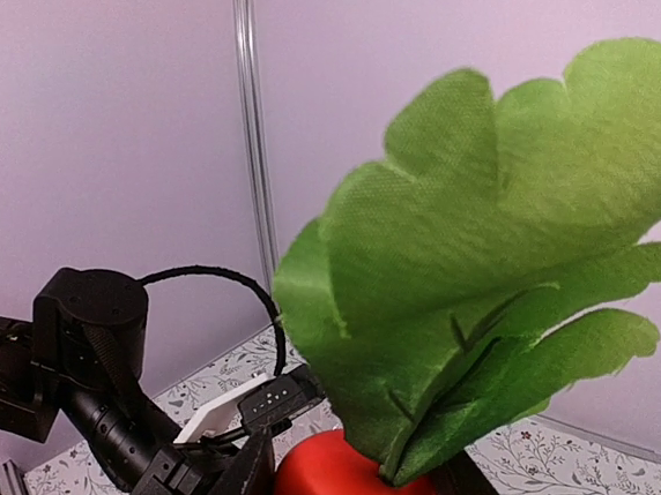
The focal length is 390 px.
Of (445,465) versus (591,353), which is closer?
(591,353)

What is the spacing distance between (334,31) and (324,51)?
4.3 cm

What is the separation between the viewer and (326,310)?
0.193 feet

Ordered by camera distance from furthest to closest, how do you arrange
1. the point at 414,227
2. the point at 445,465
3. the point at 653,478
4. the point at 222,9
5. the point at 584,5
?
1. the point at 222,9
2. the point at 653,478
3. the point at 584,5
4. the point at 445,465
5. the point at 414,227

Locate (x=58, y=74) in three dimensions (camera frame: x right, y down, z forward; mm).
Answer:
(-435, -272, 481)

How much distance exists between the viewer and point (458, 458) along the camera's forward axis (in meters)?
0.073

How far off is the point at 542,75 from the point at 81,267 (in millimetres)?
773

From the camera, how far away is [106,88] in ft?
1.822

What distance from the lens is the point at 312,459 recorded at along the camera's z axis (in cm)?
7.9

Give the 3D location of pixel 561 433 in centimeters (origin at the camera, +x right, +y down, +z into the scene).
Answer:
(39.1, 32.0, 54.1)

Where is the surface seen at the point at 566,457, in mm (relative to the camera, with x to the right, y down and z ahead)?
(379, 342, 494)

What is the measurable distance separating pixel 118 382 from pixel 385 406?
195mm

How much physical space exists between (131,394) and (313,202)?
0.614 m

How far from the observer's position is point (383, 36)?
1.824 ft

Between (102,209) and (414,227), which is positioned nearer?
(414,227)

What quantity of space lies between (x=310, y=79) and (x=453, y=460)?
70.6 cm

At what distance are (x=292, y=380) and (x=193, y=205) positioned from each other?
24.26 inches

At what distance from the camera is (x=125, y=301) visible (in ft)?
0.678

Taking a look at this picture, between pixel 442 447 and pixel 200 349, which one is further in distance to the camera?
pixel 200 349

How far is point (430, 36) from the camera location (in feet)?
1.665

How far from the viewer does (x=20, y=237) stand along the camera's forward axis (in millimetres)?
498

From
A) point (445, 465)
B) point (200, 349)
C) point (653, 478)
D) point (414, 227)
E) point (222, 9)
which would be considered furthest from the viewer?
point (200, 349)

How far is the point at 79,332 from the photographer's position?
182mm
